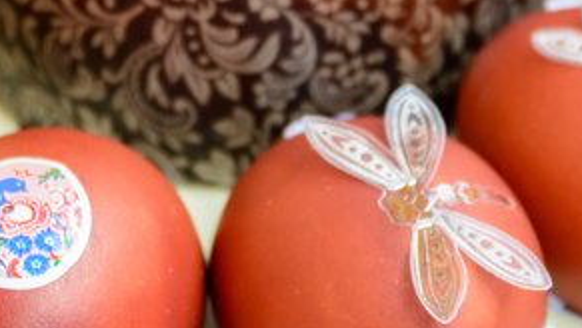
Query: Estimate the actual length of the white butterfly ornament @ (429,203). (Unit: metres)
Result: I'd put the white butterfly ornament @ (429,203) at 0.034 metres.
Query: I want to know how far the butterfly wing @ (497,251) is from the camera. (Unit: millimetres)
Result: Roughly 328 millimetres from the viewpoint.
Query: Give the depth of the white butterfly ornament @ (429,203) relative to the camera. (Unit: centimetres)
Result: 33.1 centimetres.
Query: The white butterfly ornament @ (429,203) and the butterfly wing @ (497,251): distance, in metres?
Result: ~0.011 metres
